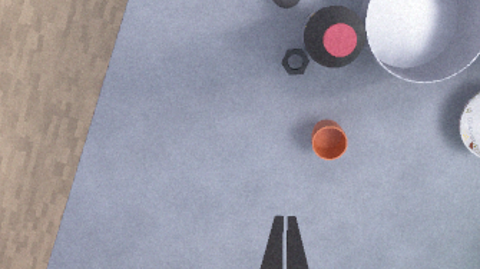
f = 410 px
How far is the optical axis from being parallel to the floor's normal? about 18 degrees
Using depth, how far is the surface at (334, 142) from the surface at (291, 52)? about 5.4 inches
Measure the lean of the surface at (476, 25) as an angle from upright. about 3 degrees
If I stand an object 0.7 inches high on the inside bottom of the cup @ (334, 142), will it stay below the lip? yes
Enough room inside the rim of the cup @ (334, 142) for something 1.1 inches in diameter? yes
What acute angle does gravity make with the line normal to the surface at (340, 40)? about 0 degrees
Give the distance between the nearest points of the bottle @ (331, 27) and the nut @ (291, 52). about 0.2 inches
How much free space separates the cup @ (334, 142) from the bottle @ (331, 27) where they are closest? about 3.3 inches
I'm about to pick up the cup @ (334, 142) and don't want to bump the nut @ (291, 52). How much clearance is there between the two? about 2.7 inches
